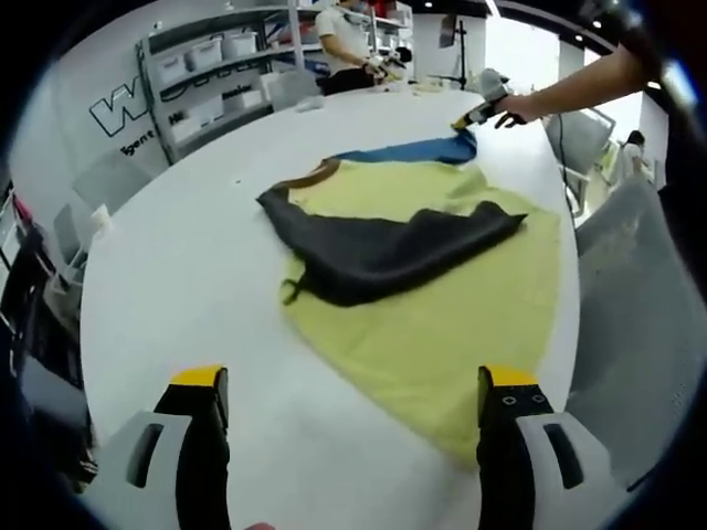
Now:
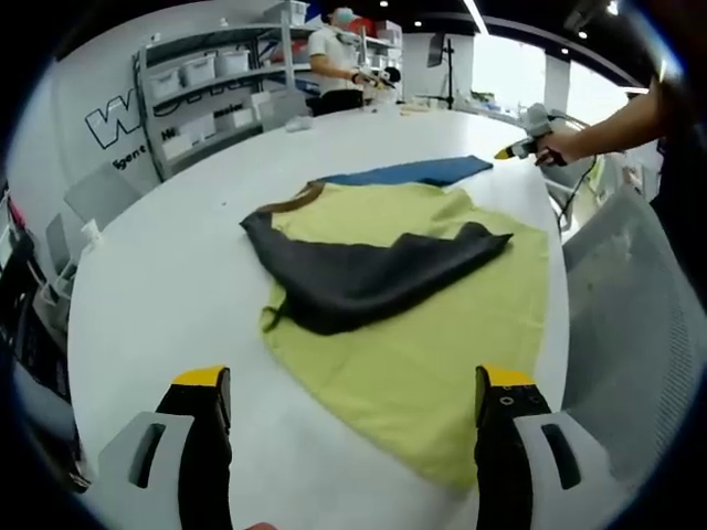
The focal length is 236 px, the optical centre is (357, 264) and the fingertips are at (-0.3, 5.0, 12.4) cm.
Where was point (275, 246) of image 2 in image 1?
[293, 221]
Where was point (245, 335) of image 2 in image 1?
[264, 308]
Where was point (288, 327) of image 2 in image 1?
[308, 299]
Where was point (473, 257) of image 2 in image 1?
[488, 235]
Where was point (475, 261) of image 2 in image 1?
[491, 238]
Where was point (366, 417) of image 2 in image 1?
[384, 388]
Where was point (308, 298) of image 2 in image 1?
[328, 271]
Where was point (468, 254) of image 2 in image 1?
[484, 232]
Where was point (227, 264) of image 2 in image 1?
[244, 240]
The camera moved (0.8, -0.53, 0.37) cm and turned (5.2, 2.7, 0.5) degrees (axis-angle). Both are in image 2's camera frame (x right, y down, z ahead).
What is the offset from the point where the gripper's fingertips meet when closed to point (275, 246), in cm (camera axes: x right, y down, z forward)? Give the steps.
In image 1: (293, 221)
Lens distortion: small
With the camera's turn undone = (293, 221) rotated by (-5.2, -2.7, -0.5) degrees = (281, 243)
Disparity in x = 281 - 275 = 6 px, too small to triangulate
Depth ~ 26.6 cm
Right of the camera ~ -9.7 cm
Down from the camera ~ -2.1 cm
Offset = (right, down, depth) - fingertips = (-9.7, -2.1, 26.6) - (-0.3, 5.0, 12.4) = (-9.4, -7.1, 14.2) cm
If I closed now, would that point be between the fingertips? no
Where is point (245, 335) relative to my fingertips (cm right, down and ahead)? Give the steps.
In image 1: (264, 308)
Lens distortion: too large to triangulate
Depth ~ 20.5 cm
Right of the camera ~ -11.0 cm
Down from the camera ~ 6.9 cm
Offset = (right, down, depth) - fingertips = (-11.0, 6.9, 20.5) - (-0.3, 5.0, 12.4) = (-10.7, 1.9, 8.1) cm
If I closed now, would that point be between the fingertips? no
